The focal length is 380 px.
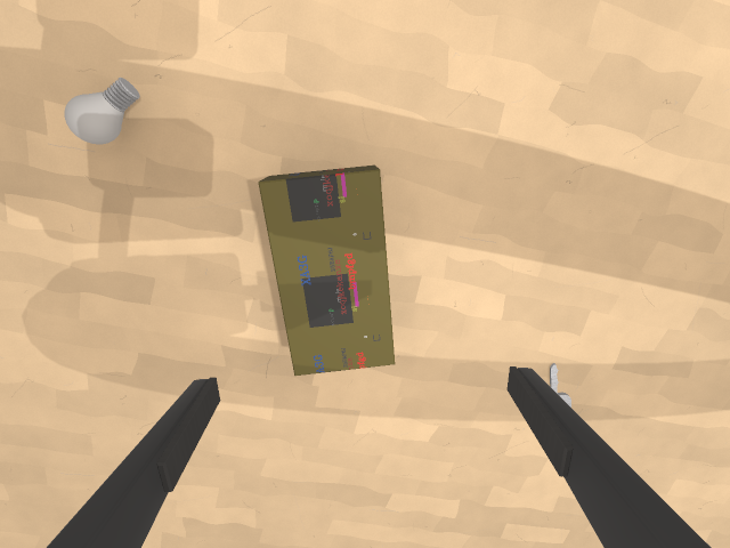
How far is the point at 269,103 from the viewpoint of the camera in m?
0.211

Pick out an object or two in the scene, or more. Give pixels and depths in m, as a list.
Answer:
- bulb (100, 112): 0.189 m
- box (331, 267): 0.211 m

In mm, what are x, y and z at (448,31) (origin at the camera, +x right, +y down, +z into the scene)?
(45, -131, 204)

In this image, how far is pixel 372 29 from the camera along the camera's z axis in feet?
0.661

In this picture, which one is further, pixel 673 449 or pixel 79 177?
pixel 673 449

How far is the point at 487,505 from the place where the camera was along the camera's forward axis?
330 mm

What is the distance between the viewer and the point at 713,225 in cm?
25.2

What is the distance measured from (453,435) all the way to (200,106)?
11.41 inches

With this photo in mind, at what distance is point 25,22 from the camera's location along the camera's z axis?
0.627 feet

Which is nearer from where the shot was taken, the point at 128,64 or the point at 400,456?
the point at 128,64

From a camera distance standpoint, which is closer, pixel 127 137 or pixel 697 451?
pixel 127 137

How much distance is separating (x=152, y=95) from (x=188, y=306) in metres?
0.127

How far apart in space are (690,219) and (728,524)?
1.059 feet

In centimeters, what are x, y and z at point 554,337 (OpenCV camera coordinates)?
(13.9, 4.6, 27.5)

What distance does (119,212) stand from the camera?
22.6 cm

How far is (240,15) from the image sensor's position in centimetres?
19.6

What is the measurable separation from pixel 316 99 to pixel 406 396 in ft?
0.698

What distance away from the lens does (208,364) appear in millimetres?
265
